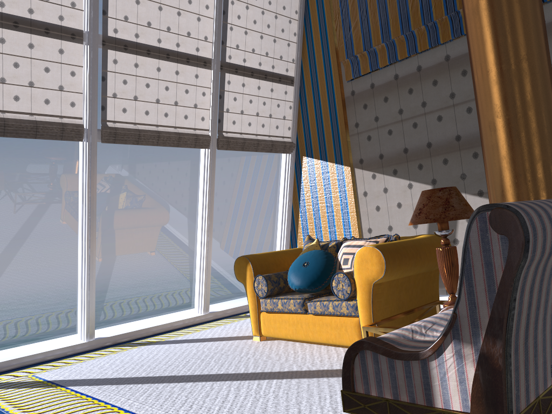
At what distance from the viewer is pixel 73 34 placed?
4.65 m

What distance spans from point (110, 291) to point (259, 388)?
2546cm

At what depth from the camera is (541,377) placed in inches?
65.2

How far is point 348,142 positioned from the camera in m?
6.32

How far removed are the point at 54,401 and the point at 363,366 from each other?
98.0 inches

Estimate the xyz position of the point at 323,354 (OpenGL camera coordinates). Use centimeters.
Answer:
(29, -112, -375)

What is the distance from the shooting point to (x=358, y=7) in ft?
19.5

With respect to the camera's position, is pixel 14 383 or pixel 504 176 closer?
pixel 504 176

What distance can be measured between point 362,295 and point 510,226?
222 cm

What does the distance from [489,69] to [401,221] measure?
2.81m

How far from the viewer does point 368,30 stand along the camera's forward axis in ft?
19.1

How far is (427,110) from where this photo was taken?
5.49 meters

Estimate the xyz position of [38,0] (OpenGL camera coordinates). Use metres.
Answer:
(-2.28, 1.94, -4.40)

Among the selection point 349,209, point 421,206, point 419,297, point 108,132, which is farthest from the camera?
point 349,209

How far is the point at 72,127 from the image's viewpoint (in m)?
4.71

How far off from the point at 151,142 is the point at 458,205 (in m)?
3.58

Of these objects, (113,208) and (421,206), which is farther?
(113,208)

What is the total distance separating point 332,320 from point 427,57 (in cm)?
334

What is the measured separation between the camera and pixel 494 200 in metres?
3.25

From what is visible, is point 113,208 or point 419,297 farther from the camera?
point 113,208

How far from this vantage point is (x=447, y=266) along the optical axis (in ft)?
10.1

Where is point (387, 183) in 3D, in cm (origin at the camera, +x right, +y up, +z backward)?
(126, 35, -591)

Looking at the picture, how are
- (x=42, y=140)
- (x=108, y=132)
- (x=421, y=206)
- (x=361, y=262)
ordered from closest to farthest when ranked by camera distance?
1. (x=421, y=206)
2. (x=361, y=262)
3. (x=108, y=132)
4. (x=42, y=140)
